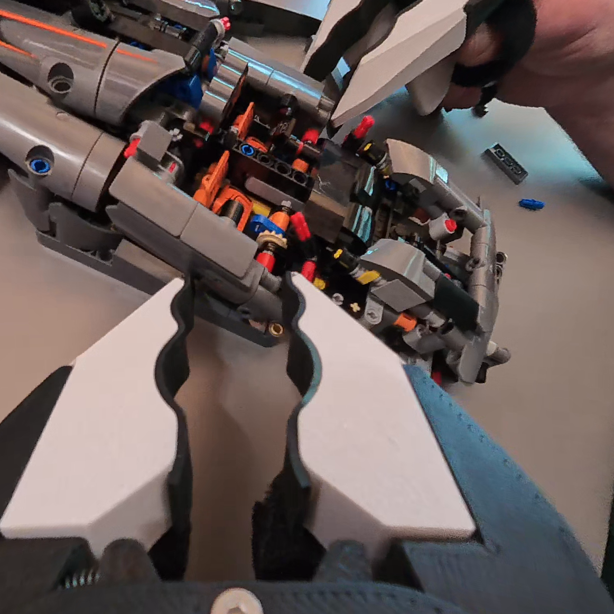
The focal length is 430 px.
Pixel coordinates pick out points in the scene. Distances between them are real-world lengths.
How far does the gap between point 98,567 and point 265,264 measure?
0.117 m

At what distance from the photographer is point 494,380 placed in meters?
0.231

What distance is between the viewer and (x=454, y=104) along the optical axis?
0.951 feet

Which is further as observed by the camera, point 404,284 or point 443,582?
point 404,284

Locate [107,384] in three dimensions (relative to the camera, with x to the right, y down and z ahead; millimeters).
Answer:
(-42, 16, 82)

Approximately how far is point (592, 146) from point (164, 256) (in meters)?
0.327

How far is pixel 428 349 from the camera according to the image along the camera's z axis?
0.630ft

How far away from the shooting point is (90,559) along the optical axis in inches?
2.27

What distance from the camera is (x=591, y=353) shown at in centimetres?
27.7

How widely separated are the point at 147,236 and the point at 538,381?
0.214 meters

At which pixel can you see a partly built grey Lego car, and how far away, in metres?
[150, 122], 0.128 metres

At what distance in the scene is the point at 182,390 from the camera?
0.154 m

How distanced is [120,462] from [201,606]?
0.029 m

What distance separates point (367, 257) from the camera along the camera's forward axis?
0.161 meters

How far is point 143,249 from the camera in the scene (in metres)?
0.147

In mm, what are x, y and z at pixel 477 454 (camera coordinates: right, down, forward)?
(28, 25, 78)
